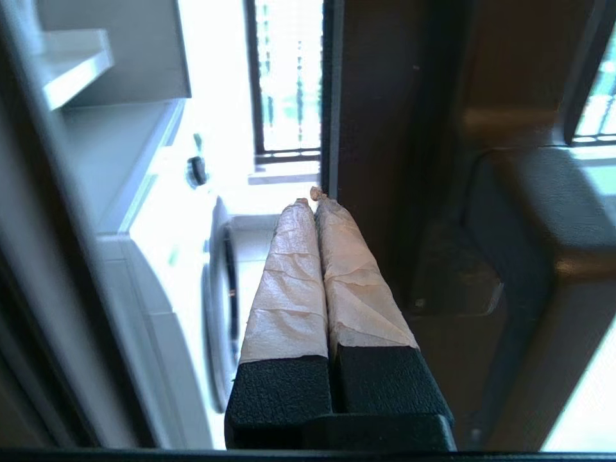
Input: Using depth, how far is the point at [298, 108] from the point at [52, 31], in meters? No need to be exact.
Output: 1.10
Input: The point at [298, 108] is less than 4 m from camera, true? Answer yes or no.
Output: yes
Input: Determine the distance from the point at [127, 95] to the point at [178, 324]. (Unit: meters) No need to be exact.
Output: 0.65
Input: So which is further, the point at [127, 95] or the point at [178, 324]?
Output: point at [127, 95]
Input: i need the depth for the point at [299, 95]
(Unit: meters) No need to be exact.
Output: 1.81
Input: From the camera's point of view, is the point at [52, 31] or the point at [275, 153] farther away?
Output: point at [275, 153]
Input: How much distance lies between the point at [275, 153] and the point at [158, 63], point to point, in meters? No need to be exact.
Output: 0.96
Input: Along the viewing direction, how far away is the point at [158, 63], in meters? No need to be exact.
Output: 0.97
